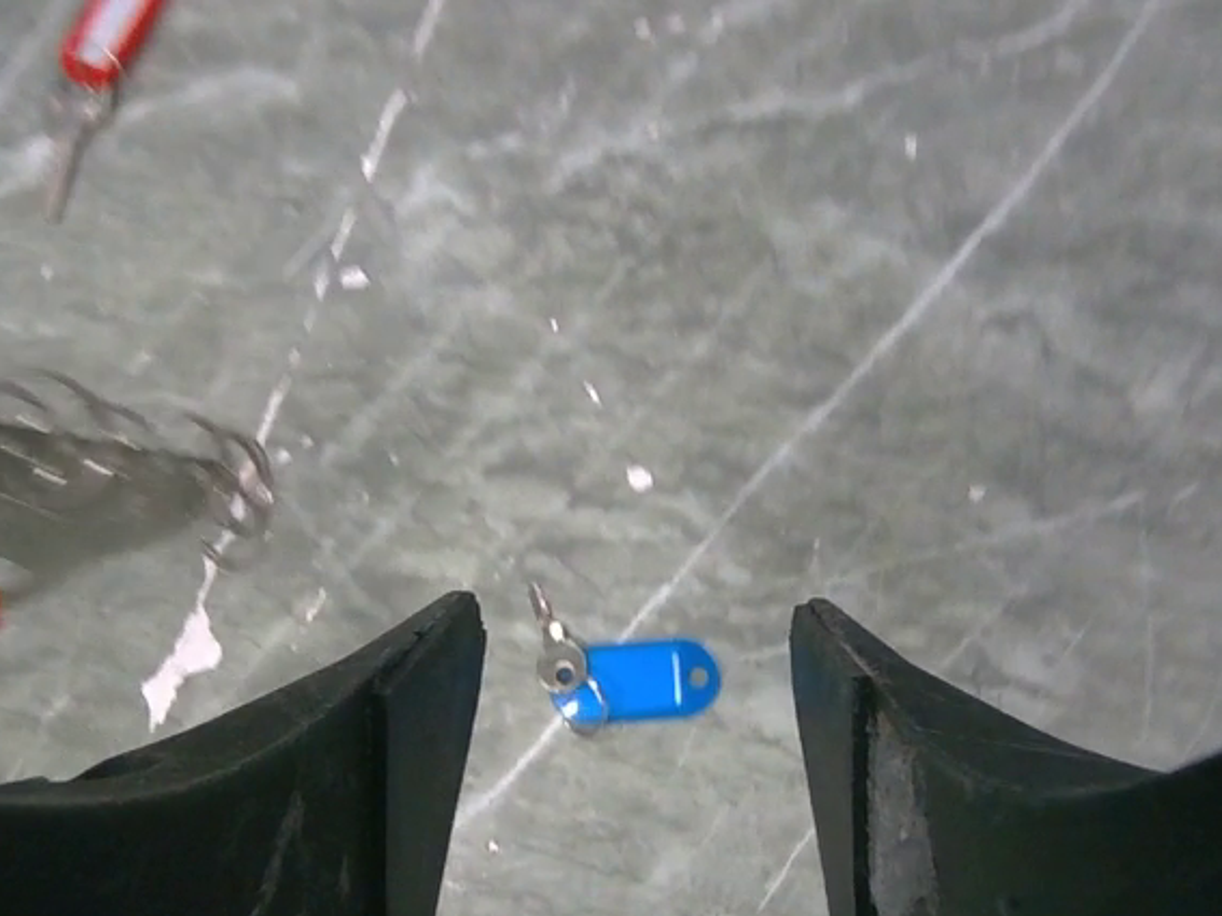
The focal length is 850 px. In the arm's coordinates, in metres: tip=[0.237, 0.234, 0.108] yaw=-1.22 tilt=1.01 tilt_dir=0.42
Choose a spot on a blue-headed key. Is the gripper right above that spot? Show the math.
Blue-headed key: pixel (645, 679)
Spot straight below the gripper: (697, 612)
Offset right in the picture ≈ -0.014 m
Offset up in the picture ≈ -0.019 m
Picture right, in the arm's axes = (cos(yaw), sin(yaw)) = (cos(-1.22), sin(-1.22)) = (0.344, -0.939)
Picture up, in the arm's axes = (-sin(yaw), cos(yaw)) = (0.939, 0.344)
Move = offset right × picture right + offset up × picture up = -0.014 × (0.344, -0.939) + (-0.019) × (0.939, 0.344) = (-0.023, 0.007) m
Goal = tip + move = (0.237, 0.234) + (-0.023, 0.007) = (0.214, 0.241) m
Length of the move = √((-0.023)² + 0.007²) = 0.024 m
Lined up (within 0.02 m)? 0.024 ≥ 0.02, so no
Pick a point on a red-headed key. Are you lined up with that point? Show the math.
Red-headed key: pixel (85, 76)
Spot straight below the gripper: (697, 612)
Offset right in the picture ≈ -0.203 m
Offset up in the picture ≈ 0.176 m
Picture right, in the arm's axes = (cos(yaw), sin(yaw)) = (cos(-1.22), sin(-1.22)) = (0.344, -0.939)
Picture up, in the arm's axes = (-sin(yaw), cos(yaw)) = (0.939, 0.344)
Move = offset right × picture right + offset up × picture up = -0.203 × (0.344, -0.939) + 0.176 × (0.939, 0.344) = (0.095, 0.251) m
Goal = tip + move = (0.237, 0.234) + (0.095, 0.251) = (0.332, 0.485) m
Length of the move = √(0.095² + 0.251²) = 0.268 m
Lined up (within 0.02 m)? 0.268 ≥ 0.02, so no
